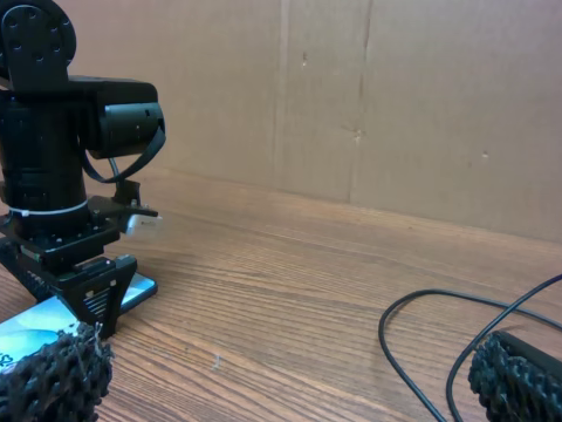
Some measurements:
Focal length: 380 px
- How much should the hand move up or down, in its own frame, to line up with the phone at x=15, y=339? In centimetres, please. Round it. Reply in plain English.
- You'd move 17 centimetres down.
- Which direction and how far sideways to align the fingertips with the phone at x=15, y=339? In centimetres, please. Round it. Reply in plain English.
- Something like 25 centimetres left.
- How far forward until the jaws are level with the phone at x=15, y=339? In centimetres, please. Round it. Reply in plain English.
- Estimated 18 centimetres.
